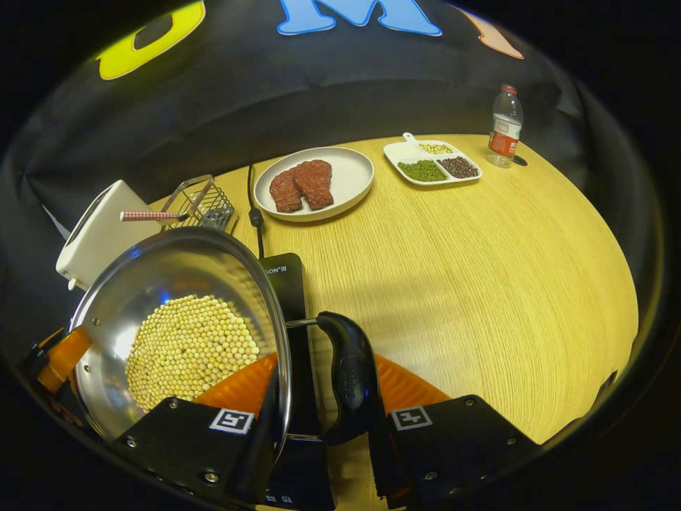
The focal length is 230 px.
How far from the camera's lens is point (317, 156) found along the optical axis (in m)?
0.42

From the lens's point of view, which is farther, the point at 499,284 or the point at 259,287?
the point at 499,284

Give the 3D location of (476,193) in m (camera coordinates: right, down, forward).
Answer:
(0.234, -0.119, 0.326)

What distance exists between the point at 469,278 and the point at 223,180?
523 millimetres

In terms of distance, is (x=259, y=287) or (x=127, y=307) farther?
(x=127, y=307)

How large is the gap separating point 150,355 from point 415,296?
0.30 metres

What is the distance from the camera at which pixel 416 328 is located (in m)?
0.22

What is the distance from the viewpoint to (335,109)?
392 millimetres

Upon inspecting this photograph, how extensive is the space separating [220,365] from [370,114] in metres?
0.56

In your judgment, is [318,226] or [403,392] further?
[318,226]

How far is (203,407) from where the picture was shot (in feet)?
0.18

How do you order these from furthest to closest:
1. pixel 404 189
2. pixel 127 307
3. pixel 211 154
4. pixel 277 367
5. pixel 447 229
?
pixel 211 154, pixel 404 189, pixel 447 229, pixel 127 307, pixel 277 367

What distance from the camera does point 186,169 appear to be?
1.377 feet

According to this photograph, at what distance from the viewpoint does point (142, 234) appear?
28.9 centimetres

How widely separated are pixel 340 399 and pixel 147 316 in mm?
239

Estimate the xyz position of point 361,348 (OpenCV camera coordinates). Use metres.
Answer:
(0.012, 0.055, 0.110)

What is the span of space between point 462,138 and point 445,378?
0.58 m

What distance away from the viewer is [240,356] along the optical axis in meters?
0.16

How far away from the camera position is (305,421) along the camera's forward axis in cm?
12.9

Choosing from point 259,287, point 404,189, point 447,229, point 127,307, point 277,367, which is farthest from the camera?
point 404,189

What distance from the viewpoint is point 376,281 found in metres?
0.26

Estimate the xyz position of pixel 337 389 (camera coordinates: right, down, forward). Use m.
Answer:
(0.000, 0.072, 0.092)

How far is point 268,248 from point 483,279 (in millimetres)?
289
